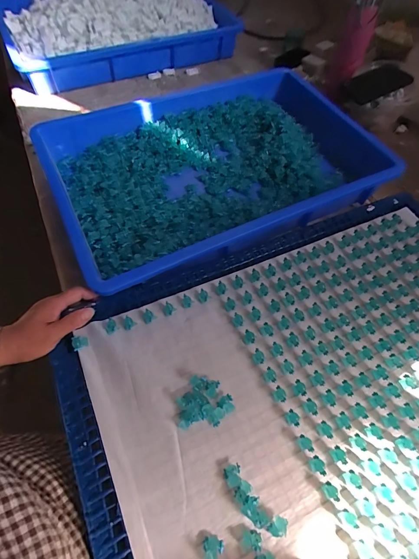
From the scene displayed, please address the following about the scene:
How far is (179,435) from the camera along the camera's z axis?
13.20 inches

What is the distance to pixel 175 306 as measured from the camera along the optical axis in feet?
1.340

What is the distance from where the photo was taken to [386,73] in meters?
0.639

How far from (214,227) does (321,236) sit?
17.2cm

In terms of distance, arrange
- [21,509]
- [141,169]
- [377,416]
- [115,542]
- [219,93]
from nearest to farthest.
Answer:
[21,509] → [115,542] → [377,416] → [141,169] → [219,93]

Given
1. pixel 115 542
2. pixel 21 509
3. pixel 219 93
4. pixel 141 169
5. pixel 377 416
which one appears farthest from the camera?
pixel 219 93

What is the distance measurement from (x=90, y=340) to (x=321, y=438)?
0.291 metres

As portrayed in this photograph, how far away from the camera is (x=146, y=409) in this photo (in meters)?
0.346

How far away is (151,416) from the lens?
34.3cm

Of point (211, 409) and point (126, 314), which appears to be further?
point (126, 314)

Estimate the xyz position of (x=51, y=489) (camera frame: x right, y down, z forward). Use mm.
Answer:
(-159, 211, 315)

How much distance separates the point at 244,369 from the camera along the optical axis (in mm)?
380

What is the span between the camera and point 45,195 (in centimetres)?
57.7

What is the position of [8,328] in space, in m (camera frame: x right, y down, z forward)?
(-0.237, 0.058, 0.370)

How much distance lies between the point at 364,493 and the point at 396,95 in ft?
2.377

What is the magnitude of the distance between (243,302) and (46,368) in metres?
1.014

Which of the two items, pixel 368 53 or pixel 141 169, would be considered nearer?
pixel 141 169

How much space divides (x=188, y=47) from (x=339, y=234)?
0.609 metres

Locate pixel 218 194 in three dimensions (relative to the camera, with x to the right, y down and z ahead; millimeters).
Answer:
(16, -154, 568)

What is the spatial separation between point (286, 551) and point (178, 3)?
1.060 metres

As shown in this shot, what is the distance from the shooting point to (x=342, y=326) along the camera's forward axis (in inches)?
16.27

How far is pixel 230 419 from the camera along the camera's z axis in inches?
13.65

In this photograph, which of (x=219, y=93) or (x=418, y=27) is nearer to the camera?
(x=219, y=93)
